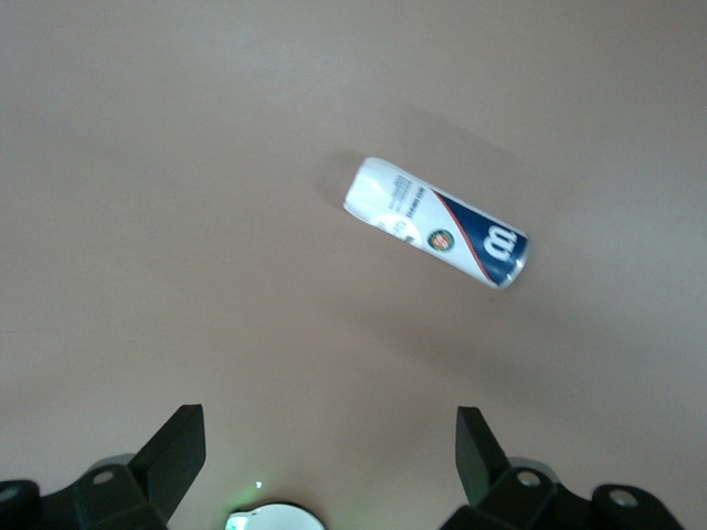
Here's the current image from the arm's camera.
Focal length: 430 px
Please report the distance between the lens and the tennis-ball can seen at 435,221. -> Looks like 47.9 cm.
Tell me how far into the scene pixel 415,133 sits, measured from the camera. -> Approximately 52.7 cm.
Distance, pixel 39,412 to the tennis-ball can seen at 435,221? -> It's about 68.4 cm.
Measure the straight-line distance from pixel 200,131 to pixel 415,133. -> Somewhere around 27.4 cm.
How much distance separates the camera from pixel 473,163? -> About 53.1 cm.
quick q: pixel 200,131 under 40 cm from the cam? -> No.
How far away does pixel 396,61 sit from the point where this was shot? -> Around 50.8 cm.
